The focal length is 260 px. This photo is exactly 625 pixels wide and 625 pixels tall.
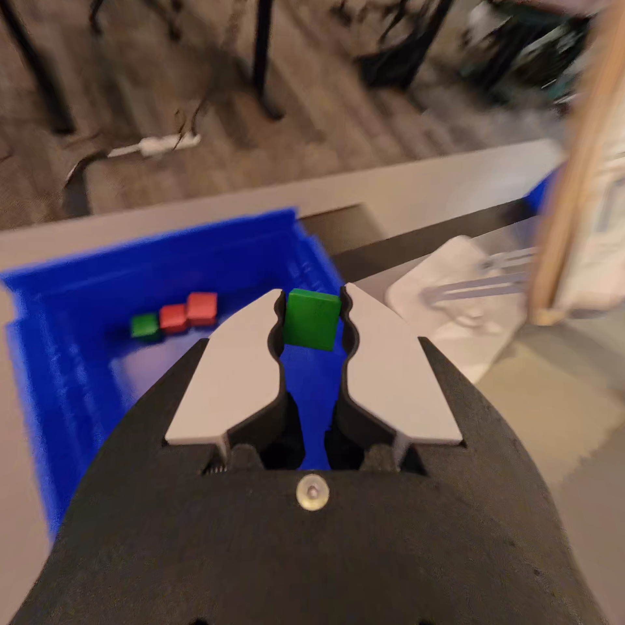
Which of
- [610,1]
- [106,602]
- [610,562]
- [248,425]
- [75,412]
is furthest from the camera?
[610,562]

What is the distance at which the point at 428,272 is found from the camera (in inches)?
15.67

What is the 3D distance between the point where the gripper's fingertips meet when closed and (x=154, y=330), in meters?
0.184

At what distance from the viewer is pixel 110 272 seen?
20.0 cm

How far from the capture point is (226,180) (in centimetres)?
130.1

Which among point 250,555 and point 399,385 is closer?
point 250,555

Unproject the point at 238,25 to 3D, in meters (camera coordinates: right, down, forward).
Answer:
(-0.528, -2.039, 1.862)

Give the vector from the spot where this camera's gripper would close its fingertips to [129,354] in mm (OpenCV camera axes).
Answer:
(-177, 51, 110)

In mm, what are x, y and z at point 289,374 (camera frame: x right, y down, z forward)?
(-25, 68, 286)

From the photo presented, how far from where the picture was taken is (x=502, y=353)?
38.0 cm

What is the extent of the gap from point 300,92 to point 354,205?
1865 millimetres

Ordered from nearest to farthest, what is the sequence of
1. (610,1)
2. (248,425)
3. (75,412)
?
1. (248,425)
2. (610,1)
3. (75,412)

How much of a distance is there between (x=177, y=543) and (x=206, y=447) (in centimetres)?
1.9

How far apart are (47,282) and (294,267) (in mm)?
191

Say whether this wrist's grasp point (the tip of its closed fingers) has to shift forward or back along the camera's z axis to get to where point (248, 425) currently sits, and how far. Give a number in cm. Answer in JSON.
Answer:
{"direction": "back", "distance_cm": 7.8}

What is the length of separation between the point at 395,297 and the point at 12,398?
0.405 m

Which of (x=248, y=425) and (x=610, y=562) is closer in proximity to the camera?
(x=248, y=425)

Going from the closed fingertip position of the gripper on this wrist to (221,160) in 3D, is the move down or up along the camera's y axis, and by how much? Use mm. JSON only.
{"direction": "up", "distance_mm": 768}

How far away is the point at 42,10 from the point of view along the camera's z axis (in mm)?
1400

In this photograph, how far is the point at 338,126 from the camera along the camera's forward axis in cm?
172.1

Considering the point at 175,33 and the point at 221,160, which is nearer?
the point at 221,160

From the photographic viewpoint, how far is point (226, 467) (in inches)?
2.56

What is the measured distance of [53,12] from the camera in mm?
1418

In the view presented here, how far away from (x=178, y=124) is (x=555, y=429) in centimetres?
181.8

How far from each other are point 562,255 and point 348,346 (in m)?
0.153

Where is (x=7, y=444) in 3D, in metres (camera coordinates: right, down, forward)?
(-0.241, 0.104, 0.207)

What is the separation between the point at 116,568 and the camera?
0.132ft
